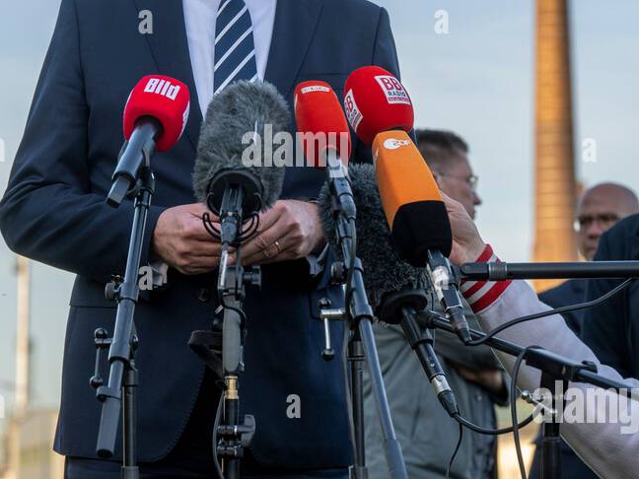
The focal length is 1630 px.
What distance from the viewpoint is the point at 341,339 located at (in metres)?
3.55

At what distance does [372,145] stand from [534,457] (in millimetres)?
2018

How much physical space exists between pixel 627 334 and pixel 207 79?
74.6 inches

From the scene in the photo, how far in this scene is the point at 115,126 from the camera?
3732 millimetres

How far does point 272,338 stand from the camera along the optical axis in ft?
11.8

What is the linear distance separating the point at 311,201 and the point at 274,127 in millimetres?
358

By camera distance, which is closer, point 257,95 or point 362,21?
point 257,95

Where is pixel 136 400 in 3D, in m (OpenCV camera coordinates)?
(-0.37, 0.33, 3.32)

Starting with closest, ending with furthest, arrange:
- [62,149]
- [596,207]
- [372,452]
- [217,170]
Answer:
1. [217,170]
2. [62,149]
3. [372,452]
4. [596,207]

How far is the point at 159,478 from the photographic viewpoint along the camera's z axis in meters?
3.46

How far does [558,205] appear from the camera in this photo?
44.1 meters

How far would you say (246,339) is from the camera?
359 cm

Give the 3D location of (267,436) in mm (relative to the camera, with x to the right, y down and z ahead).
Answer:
(-111, 421, 3487)

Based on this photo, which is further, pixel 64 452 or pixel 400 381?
pixel 400 381

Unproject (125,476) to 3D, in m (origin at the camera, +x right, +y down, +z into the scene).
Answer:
(-0.35, 0.42, 2.90)

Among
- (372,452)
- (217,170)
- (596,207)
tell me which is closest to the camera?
(217,170)

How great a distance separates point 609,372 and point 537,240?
4125 centimetres

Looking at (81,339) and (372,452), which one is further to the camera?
(372,452)

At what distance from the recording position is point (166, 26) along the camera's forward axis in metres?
3.83

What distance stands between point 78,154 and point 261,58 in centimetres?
48

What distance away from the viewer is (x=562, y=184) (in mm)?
44707

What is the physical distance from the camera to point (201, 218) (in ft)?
11.0

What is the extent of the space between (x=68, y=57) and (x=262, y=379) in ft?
2.95
